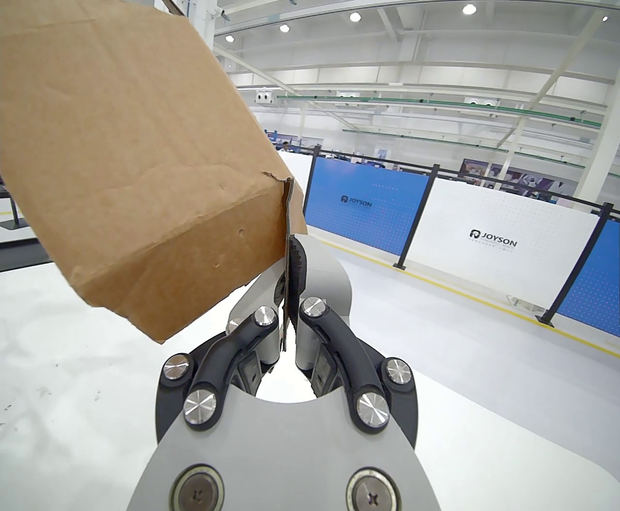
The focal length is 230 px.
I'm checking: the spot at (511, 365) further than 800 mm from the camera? Yes.
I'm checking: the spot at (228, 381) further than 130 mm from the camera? No.
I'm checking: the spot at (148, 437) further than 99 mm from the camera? Yes.
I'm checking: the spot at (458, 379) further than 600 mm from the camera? Yes.
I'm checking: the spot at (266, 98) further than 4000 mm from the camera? Yes.
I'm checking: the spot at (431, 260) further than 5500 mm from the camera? No.
